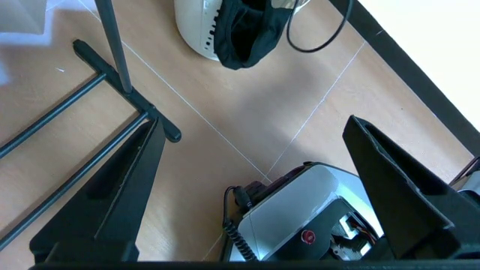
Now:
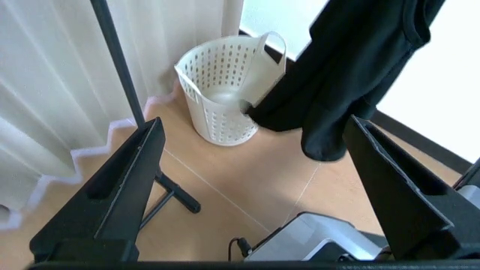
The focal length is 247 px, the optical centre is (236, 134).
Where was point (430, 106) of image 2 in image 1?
[465, 50]
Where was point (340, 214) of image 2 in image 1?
[336, 159]
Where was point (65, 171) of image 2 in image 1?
out of view
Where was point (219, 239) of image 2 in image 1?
[202, 176]
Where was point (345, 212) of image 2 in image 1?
[341, 157]
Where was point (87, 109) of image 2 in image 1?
out of view
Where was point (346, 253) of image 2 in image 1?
[353, 211]
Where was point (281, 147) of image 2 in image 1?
[284, 73]
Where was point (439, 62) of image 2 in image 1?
out of view
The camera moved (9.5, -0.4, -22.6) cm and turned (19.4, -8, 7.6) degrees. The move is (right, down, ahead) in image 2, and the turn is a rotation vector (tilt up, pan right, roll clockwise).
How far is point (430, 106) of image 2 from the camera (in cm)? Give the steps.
Same point in image 1: (465, 50)
Lens distortion: small
Corrected for the turn = (465, 50) rotated by (-19.4, 8, -7.6) degrees = (506, 98)
Shift in x = 506 - 430 = 76 px
Pixels from centre = 506 - 236 = 270 px
Depth = (focal length * move right - pixels from centre * move ahead) / shift = (247 * 9.5 - 270 * (-22.6)) / 76 = (2346.5 - (-6102)) / 76 = 8448.5 / 76 = 111.2 cm
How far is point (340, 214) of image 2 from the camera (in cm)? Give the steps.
Same point in image 1: (336, 159)
Lens distortion: small
Corrected for the turn = (336, 159) rotated by (-19.4, 8, -7.6) degrees = (400, 236)
Shift in x = 400 - 340 = 60 px
Pixels from centre = 400 - 236 = 164 px
Depth = (focal length * move right - pixels from centre * move ahead) / shift = (247 * 9.5 - 164 * (-22.6)) / 60 = (2346.5 - (-3706.4)) / 60 = 6052.9 / 60 = 100.9 cm
